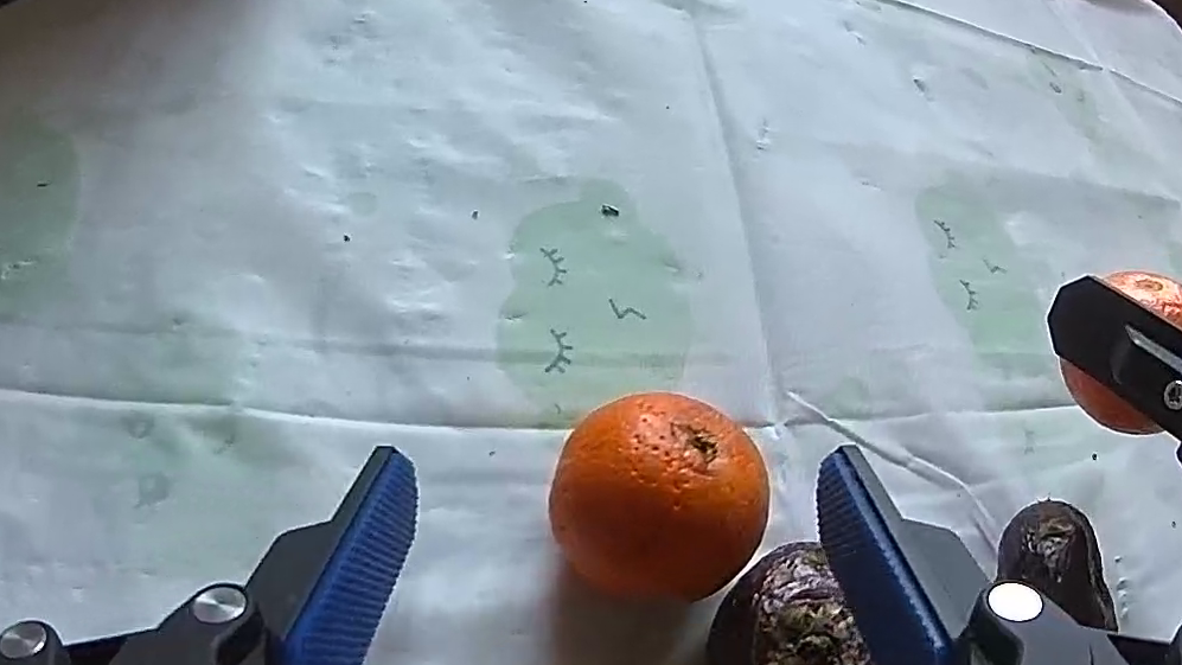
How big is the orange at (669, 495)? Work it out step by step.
Physical span: about 3.7 cm
Endpoints: (551, 486), (767, 504)
Apparent span = sqrt((767 - 551)^2 + (504 - 486)^2) = 217 px
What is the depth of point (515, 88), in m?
0.198
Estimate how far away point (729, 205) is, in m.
0.192
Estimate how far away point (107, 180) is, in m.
0.151
